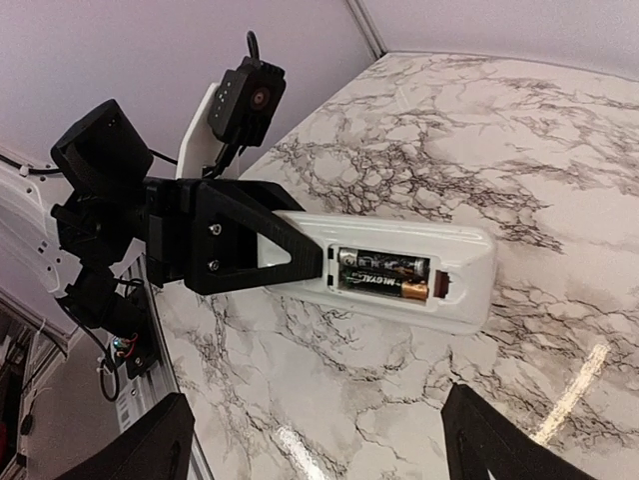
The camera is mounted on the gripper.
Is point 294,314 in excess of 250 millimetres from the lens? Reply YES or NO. YES
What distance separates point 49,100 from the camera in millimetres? 462
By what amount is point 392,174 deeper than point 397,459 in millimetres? 210
